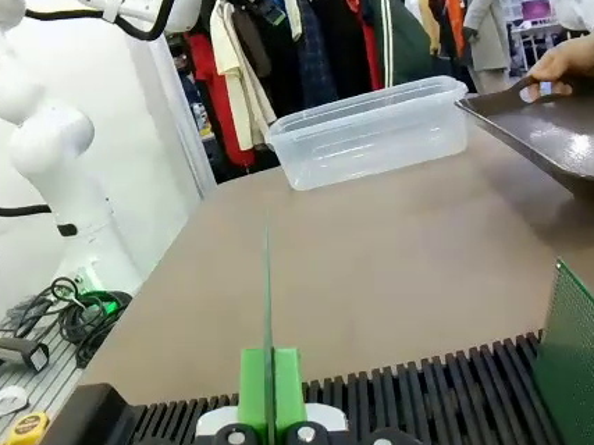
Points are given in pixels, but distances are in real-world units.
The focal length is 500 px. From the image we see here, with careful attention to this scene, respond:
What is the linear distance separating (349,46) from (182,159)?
86.0 cm

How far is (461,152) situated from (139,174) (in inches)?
61.04

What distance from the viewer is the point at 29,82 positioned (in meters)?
0.84

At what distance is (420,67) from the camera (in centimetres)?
180.0

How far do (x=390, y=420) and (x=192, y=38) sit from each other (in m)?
2.06

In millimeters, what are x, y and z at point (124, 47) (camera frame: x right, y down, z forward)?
(-684, -708, 1852)

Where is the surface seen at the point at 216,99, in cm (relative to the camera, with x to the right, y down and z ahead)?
(-34.7, -53.8, 212.3)

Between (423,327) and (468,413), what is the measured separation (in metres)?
0.12

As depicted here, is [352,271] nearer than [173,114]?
Yes

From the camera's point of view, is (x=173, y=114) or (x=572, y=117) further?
(x=173, y=114)

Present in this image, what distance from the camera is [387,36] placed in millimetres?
1757

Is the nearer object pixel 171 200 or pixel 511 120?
pixel 511 120

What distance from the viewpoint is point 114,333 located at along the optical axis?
50.8cm

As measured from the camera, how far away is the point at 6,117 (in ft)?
2.74

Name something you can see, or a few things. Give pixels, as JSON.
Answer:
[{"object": "held board", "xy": [267, 310]}]

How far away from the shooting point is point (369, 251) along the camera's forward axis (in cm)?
52.7

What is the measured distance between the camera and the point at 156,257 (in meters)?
2.15

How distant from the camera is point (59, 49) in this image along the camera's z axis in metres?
1.85
